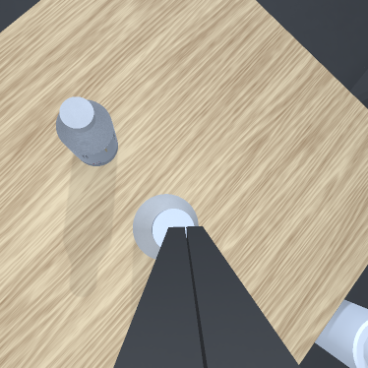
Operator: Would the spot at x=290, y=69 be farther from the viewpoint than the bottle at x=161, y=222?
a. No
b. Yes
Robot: b
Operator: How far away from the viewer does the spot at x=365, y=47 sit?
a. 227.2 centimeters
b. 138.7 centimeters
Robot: b
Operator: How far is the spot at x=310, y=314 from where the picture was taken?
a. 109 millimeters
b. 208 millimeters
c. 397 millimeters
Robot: c
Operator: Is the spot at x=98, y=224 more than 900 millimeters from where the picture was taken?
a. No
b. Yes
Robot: a
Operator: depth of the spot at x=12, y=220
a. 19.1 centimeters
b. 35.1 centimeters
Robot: b
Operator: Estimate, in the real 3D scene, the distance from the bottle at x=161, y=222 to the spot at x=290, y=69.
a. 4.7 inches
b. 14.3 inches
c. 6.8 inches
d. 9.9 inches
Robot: b
